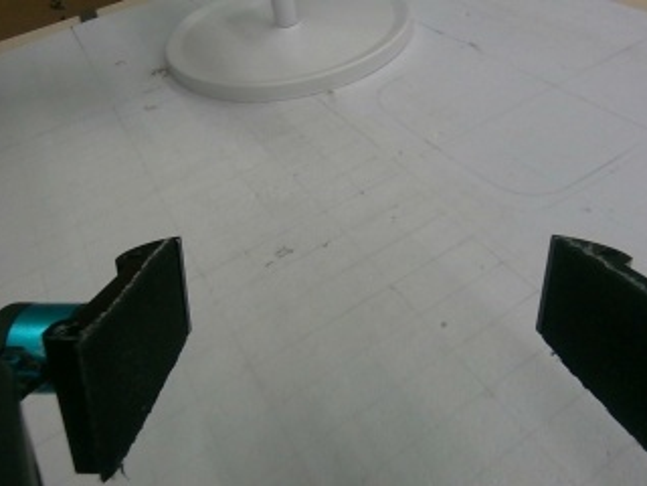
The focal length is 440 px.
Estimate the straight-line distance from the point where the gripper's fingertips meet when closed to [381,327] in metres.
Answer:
0.080

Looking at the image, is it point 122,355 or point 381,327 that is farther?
point 381,327

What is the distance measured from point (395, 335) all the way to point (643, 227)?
129 millimetres

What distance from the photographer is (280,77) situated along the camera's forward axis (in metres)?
0.313

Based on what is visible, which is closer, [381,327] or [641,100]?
[381,327]

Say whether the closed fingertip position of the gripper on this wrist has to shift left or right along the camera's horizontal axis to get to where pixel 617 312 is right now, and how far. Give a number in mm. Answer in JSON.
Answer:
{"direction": "right", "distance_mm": 45}

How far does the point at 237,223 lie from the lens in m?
0.235

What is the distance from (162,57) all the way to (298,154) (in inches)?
7.98

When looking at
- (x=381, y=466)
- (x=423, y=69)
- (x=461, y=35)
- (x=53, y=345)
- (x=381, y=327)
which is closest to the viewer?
(x=53, y=345)

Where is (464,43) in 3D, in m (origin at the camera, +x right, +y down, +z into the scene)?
(0.108, -0.153, 0.337)

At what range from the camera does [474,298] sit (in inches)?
7.44

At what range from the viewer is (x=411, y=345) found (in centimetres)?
17.8

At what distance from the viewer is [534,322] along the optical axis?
0.179 metres

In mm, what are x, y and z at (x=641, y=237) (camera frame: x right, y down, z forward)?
(145, -2, 200)

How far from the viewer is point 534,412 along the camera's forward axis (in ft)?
0.513

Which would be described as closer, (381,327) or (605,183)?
(381,327)

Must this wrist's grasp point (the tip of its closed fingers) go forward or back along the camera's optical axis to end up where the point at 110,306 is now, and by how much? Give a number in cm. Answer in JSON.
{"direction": "back", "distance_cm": 4.1}

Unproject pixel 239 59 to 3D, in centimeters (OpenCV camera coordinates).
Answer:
(-6.5, -14.2, 34.0)

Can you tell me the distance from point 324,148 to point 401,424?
168 mm

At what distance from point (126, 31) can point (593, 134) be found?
423 millimetres

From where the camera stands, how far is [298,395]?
0.557 feet

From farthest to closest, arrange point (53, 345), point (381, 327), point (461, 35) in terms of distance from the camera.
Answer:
point (461, 35) > point (381, 327) > point (53, 345)

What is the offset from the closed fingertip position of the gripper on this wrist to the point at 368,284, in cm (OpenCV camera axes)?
(1.3, 1.3, 8.8)

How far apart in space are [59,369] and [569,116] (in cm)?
28.9

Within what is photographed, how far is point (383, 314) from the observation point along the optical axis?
0.620ft

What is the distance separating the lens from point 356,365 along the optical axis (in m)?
0.175

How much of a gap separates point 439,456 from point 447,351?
0.040 m
